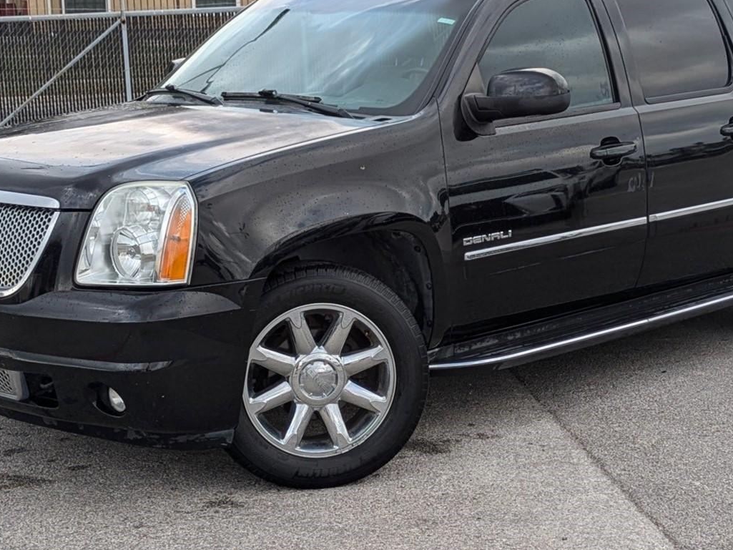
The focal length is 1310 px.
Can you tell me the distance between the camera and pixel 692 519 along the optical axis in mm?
4253

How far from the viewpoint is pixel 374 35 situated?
5.36 metres

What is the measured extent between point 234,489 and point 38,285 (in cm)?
100

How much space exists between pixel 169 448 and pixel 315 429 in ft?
1.91

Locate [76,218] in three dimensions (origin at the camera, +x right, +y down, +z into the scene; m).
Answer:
(-0.94, -0.18, 4.25)

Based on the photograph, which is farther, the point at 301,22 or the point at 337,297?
the point at 301,22

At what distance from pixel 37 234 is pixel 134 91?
10.7 meters

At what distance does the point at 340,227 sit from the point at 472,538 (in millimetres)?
1150

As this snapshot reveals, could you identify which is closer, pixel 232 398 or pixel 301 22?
pixel 232 398

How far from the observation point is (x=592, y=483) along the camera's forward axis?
460cm

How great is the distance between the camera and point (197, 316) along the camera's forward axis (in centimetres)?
420

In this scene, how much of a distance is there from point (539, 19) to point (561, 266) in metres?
1.03

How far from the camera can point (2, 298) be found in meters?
4.31

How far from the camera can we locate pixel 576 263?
17.4 ft

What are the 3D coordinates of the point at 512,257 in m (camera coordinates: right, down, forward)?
(0.57, -0.07, 5.06)

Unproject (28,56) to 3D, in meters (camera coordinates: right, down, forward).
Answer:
(-3.69, -2.38, 14.32)

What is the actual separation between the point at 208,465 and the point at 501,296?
129 centimetres

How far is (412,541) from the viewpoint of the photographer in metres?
4.12

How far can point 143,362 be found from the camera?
4166mm

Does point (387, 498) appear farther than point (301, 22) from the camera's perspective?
No

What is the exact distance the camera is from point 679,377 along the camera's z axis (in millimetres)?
5937
